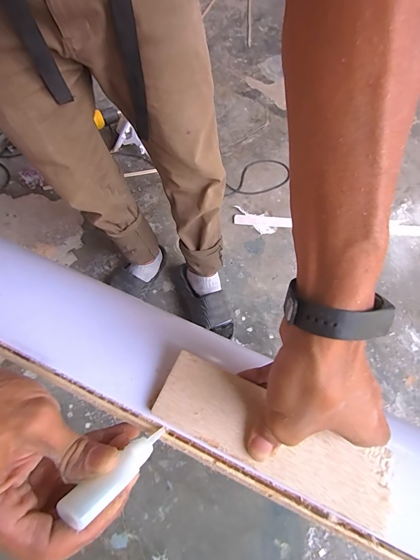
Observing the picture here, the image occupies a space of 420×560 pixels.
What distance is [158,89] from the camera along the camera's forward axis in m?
0.458

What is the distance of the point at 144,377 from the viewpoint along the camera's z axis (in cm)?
26.7

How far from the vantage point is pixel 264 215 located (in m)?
1.118

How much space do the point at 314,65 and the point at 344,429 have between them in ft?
0.668

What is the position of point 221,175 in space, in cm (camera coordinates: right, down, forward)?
(2.2, -19.9, 59.5)

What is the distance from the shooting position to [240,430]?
0.781 feet

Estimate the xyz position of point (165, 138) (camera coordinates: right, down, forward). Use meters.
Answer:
(-0.073, -0.234, 0.521)

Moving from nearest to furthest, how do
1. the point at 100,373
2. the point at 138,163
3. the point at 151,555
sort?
the point at 100,373, the point at 151,555, the point at 138,163

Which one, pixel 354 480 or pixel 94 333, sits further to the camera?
pixel 94 333

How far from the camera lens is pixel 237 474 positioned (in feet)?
0.766

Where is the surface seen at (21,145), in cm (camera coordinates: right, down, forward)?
(-30.4, -21.7, 50.6)

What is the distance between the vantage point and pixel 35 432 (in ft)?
0.640

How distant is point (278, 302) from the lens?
3.244ft

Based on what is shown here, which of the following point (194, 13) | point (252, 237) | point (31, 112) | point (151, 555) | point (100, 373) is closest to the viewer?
point (100, 373)

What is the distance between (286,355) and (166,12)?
0.444m

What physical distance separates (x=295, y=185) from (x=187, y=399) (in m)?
0.176

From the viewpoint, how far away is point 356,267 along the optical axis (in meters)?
0.164

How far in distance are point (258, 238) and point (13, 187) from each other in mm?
910

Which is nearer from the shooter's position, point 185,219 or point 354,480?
point 354,480

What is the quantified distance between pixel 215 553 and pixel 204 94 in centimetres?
90.2

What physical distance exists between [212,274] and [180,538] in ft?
1.987

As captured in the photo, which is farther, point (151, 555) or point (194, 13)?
point (151, 555)

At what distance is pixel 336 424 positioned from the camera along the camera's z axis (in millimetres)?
185
